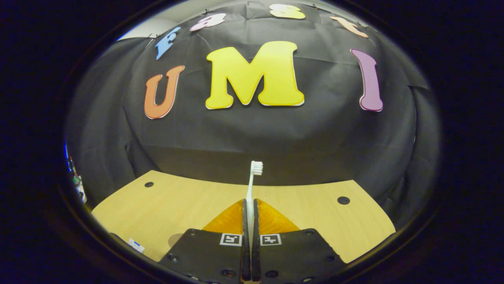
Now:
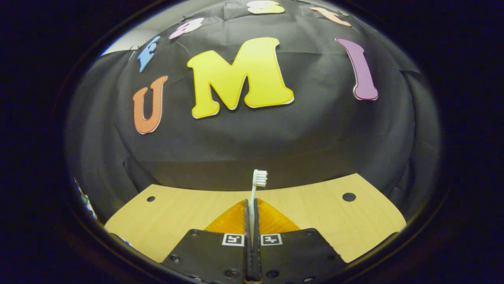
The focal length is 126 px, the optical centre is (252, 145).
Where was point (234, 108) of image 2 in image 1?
[247, 103]
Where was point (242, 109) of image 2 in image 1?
[254, 106]
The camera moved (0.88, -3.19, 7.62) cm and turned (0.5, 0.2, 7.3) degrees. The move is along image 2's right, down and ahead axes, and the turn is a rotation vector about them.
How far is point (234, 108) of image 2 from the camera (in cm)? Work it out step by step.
In image 1: (247, 103)
Lens distortion: too large to triangulate
Depth ~ 32.6 cm
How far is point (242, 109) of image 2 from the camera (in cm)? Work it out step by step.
In image 1: (254, 106)
Lens distortion: too large to triangulate
Depth ~ 32.9 cm
